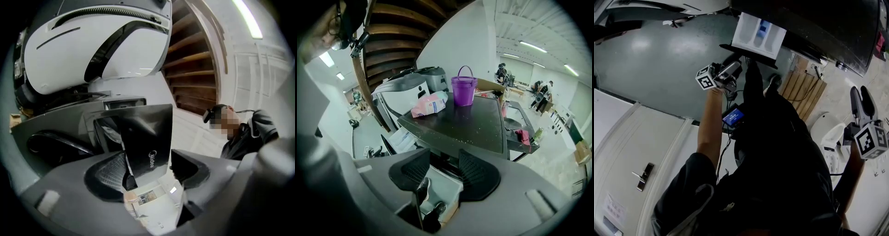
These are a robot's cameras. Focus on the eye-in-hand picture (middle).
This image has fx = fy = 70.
Operator: In the real world, how wide is the pink bag at pixel [429, 104]?
Robot: 10.2 centimetres
